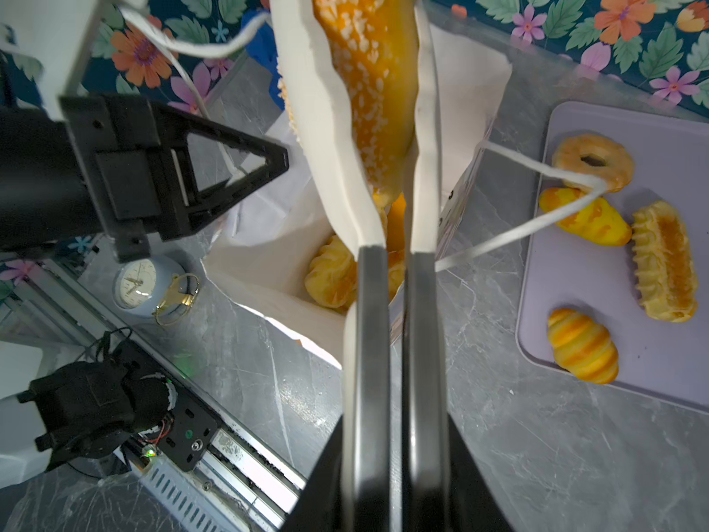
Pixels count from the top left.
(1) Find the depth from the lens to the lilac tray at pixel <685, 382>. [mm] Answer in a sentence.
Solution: From the lens, the lilac tray at pixel <685, 382> is about 328 millimeters away.
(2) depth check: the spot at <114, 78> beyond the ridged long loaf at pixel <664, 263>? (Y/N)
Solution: Y
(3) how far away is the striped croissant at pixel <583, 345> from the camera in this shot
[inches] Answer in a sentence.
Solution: From the lens, the striped croissant at pixel <583, 345> is about 12.5 inches away.
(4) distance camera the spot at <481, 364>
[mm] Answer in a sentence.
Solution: The depth of the spot at <481, 364> is 389 millimeters.
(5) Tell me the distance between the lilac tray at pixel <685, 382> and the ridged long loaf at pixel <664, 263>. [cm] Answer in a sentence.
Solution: The 3D distance between the lilac tray at pixel <685, 382> and the ridged long loaf at pixel <664, 263> comes to 14.8 centimeters.
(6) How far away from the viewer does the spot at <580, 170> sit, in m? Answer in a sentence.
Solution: The spot at <580, 170> is at a depth of 0.365 meters.
